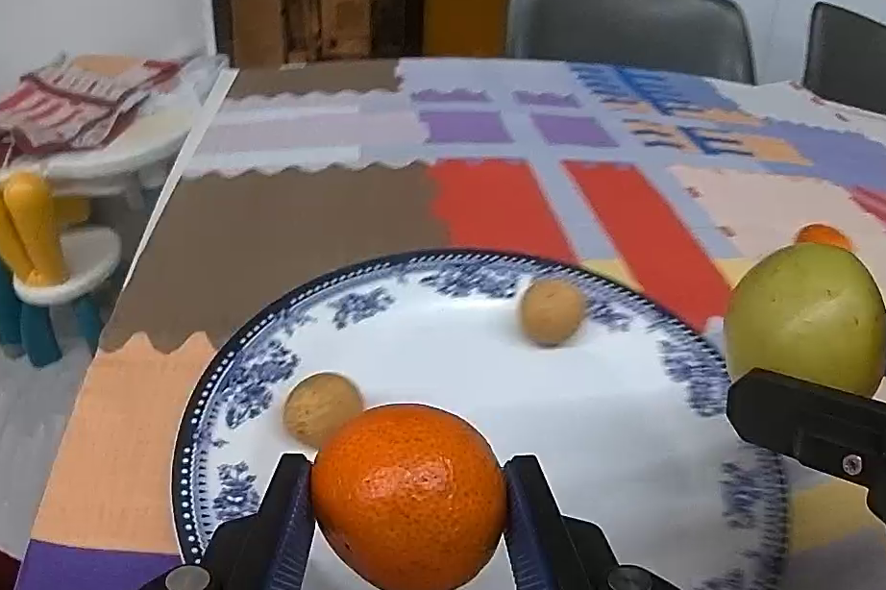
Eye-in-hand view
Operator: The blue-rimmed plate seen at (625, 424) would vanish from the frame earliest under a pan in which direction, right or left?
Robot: left
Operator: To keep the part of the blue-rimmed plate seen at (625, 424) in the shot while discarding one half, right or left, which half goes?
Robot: left
